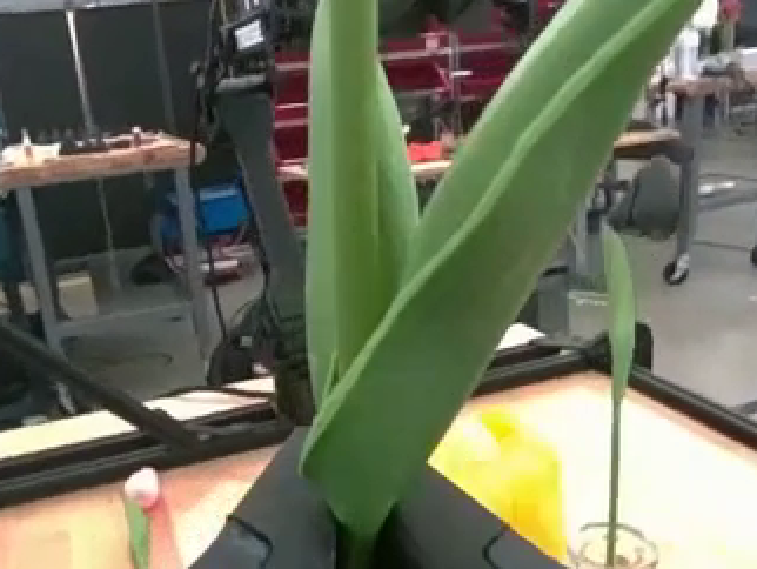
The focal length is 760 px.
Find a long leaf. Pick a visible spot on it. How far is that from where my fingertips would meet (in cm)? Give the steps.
Where the fingertips would meet: at (353, 454), depth ≈ 10.9 cm
Long leaf: at (501, 210), depth ≈ 7.2 cm
Ahead = object depth − fingertip depth = 7.2 − 10.9 = -3.7 cm
Right of the fingertips ≈ 1.1 cm
Down from the fingertips ≈ -2.9 cm
Straight-line distance = √(ahead² + right² + down²) = √((-3.7)² + 1.1² + (-2.9)²) = 4.8 cm
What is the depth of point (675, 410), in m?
0.800
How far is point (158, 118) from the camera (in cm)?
460.8
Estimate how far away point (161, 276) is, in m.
3.680
